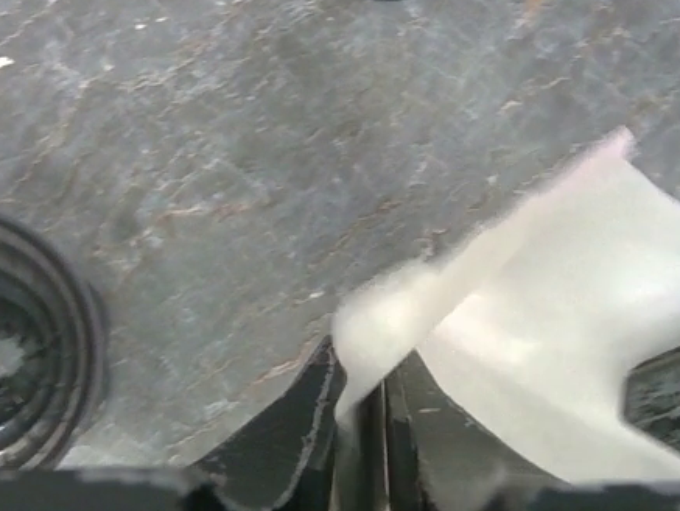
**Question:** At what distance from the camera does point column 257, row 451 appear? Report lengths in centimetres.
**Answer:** Point column 257, row 451 sits about 8.4 centimetres away.

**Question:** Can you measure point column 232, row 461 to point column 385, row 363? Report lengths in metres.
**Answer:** About 0.049 metres apart.

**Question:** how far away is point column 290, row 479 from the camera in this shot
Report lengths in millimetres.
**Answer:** The camera is 73 millimetres from point column 290, row 479.

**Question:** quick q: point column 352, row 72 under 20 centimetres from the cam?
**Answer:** No.

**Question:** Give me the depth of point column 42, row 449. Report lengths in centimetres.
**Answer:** Close to 22.7 centimetres.

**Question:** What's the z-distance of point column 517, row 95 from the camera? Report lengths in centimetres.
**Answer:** About 36.0 centimetres from the camera.

